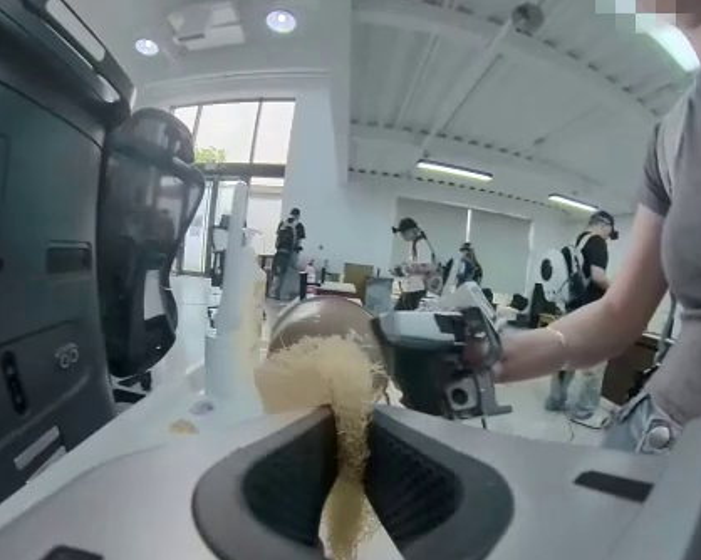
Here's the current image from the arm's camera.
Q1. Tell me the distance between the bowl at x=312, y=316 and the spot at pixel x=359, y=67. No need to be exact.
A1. 268 cm

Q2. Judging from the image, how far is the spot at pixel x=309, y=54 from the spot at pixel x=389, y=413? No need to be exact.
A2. 511 cm

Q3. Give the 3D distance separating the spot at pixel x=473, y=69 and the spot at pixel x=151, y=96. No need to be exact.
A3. 584 cm

